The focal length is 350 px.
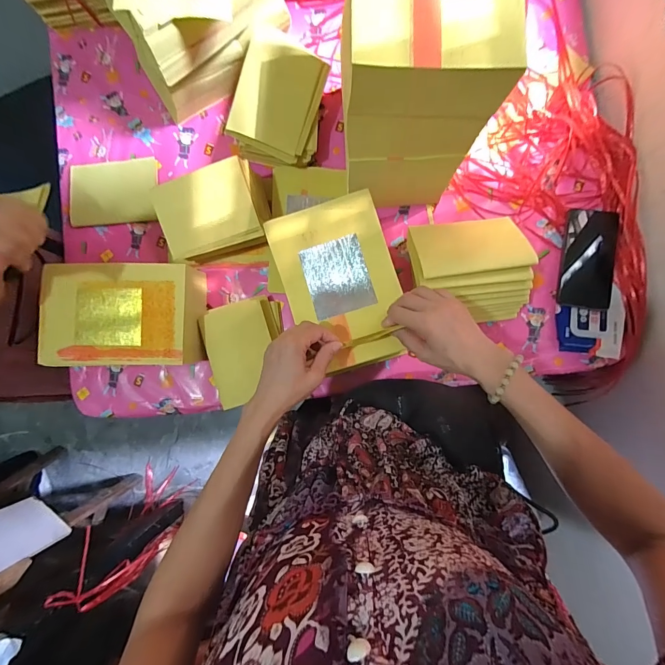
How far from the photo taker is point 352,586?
222 millimetres

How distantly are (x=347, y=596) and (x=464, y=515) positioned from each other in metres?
0.163

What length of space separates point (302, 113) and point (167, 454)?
4.370 ft

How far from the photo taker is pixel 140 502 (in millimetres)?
1342

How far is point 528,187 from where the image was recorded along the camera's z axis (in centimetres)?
58.4

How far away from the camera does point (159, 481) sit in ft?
4.523

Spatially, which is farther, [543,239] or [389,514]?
[543,239]

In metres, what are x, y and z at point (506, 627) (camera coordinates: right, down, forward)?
(0.091, 0.155, 0.184)

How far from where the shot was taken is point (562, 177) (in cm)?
60.6

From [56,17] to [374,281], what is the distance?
76.4cm

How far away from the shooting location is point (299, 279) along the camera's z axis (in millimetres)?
510

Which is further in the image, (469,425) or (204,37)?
(204,37)

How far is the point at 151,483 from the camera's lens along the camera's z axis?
1.373m

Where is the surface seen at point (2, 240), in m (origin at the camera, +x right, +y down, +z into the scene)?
(-0.388, -0.108, 0.412)

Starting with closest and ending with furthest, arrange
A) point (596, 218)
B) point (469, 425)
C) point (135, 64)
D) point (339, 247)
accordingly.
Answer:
point (469, 425) → point (339, 247) → point (135, 64) → point (596, 218)

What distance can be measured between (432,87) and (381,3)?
3.38 inches

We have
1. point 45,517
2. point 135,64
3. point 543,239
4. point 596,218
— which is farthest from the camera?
point 45,517

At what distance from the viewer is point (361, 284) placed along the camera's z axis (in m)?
0.505

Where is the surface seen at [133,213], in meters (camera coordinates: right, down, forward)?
(-0.374, -0.224, 0.657)

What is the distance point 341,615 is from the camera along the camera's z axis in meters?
0.203

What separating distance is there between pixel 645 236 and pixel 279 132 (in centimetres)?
60.3

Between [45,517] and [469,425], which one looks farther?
[45,517]

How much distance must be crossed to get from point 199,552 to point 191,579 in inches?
0.91
